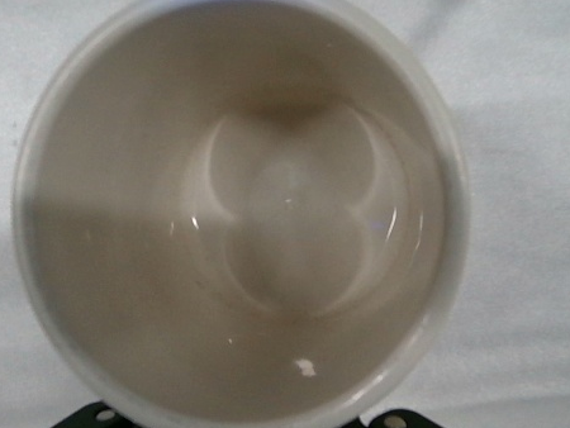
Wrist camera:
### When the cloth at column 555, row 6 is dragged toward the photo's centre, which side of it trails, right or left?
Right

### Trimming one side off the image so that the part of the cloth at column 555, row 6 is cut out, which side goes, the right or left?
Right

